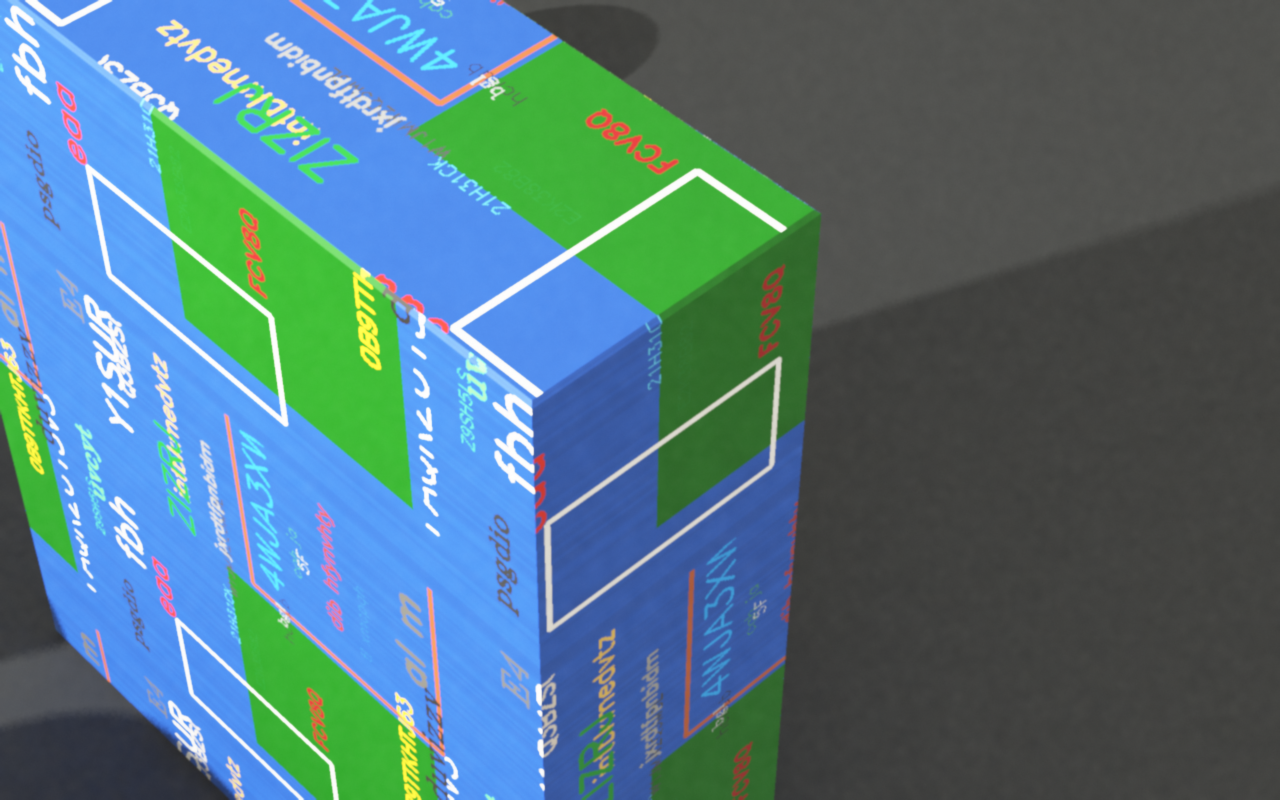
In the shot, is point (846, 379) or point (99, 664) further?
point (846, 379)

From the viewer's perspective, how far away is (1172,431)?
633 mm

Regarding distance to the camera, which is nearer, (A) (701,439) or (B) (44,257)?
(A) (701,439)

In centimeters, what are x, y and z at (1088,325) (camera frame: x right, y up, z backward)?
(11.6, 1.9, -65.9)

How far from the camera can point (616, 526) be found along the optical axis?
39.1cm

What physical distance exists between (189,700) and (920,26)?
32.2 centimetres

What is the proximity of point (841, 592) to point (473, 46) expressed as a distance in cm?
22.5

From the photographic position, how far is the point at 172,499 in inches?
19.01

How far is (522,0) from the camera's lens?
0.751 metres

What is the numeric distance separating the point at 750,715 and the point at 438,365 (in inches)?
4.91

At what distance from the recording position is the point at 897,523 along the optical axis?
612 mm

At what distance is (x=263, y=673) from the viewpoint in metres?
0.495

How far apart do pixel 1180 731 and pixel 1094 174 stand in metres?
0.188

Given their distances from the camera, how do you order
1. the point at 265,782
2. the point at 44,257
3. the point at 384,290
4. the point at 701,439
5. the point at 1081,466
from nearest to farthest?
the point at 384,290
the point at 701,439
the point at 44,257
the point at 265,782
the point at 1081,466

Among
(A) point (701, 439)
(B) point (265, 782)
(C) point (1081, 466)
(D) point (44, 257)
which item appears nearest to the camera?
(A) point (701, 439)

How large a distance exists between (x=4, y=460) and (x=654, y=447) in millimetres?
285

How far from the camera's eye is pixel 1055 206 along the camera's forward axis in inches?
27.18

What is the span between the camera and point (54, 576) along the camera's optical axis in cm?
56.5

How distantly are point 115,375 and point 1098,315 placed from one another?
28.9 cm

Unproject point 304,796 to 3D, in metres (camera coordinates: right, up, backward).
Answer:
(-0.068, -0.080, -0.515)

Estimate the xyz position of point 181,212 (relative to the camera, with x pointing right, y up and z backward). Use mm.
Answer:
(-74, 30, -410)

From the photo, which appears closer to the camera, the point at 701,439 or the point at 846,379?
the point at 701,439

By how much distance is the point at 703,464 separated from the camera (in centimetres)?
40.0
